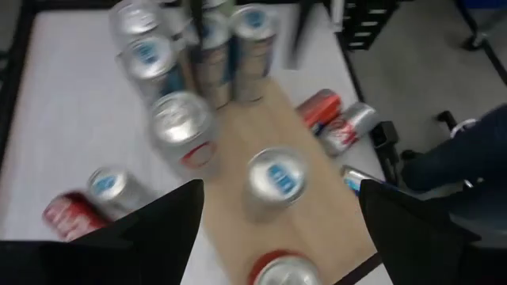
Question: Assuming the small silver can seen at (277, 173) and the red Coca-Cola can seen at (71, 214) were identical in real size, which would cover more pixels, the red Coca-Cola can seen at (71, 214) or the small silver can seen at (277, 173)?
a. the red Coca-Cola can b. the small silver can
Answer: b. the small silver can

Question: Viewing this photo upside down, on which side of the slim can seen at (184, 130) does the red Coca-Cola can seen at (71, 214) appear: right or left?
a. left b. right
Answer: b. right

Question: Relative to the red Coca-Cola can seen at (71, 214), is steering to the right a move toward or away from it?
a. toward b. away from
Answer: b. away from

